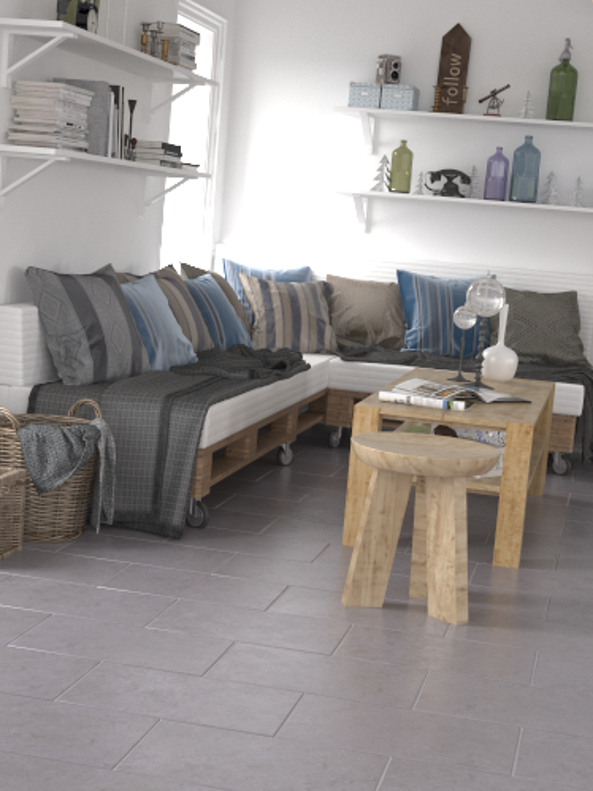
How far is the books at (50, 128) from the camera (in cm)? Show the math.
Endpoints: (12, 127), (87, 131)
Physical size ≈ 27.0 cm
Size in pixels = √((87 - 12)² + (131 - 127)²) = 75 px
Focal length ≈ 1410 px
Distance from the camera = focal length · physical size / size in pixels = 1410 · 27.0 / 75 = 507.6 cm
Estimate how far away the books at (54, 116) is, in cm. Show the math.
Endpoints: (13, 115), (87, 119)
Physical size ≈ 26.5 cm
Size in pixels = √((87 - 13)² + (119 - 115)²) = 74 px
Distance from the camera = focal length · physical size / size in pixels = 1410 · 26.5 / 74 = 504.9 cm
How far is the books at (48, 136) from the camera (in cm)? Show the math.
Endpoints: (9, 136), (87, 139)
Physical size ≈ 28.0 cm
Size in pixels = √((87 - 9)² + (139 - 136)²) = 78 px
Distance from the camera = focal length · physical size / size in pixels = 1410 · 28.0 / 78 = 506.2 cm
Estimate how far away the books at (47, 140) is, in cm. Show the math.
Endpoints: (6, 135), (88, 143)
Physical size ≈ 29.2 cm
Size in pixels = √((88 - 6)² + (143 - 135)²) = 82 px
Distance from the camera = focal length · physical size / size in pixels = 1410 · 29.2 / 82 = 502.1 cm
